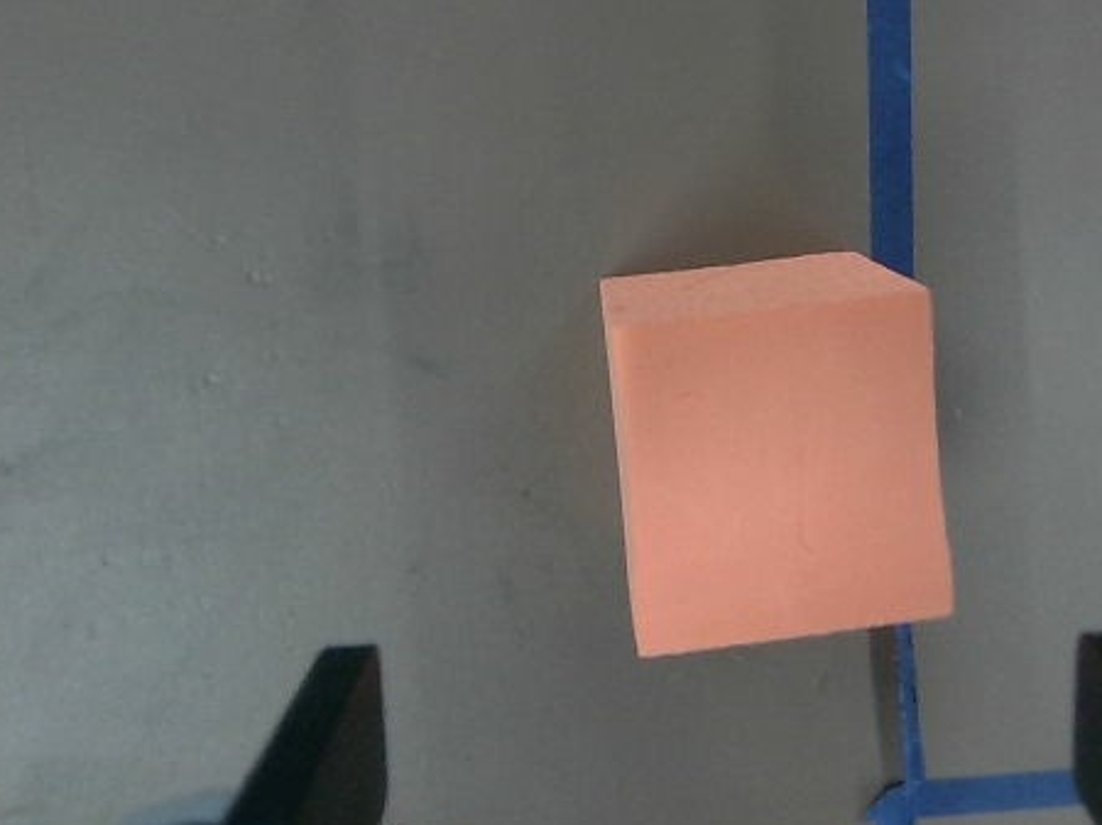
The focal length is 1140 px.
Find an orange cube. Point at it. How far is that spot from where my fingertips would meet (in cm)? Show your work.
Where the fingertips would meet: pixel (721, 665), depth ≈ 16.0 cm
Orange cube: pixel (770, 380), depth ≈ 20.1 cm
Ahead = object depth − fingertip depth = 20.1 − 16.0 = 4.1 cm
Right of the fingertips ≈ 1.2 cm
Down from the fingertips ≈ -3.6 cm
Distance = √(ahead² + right² + down²) = √(4.1² + 1.2² + (-3.6)²) = 5.6 cm
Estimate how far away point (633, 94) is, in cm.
25.2
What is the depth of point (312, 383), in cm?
25.6
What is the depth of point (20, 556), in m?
0.257
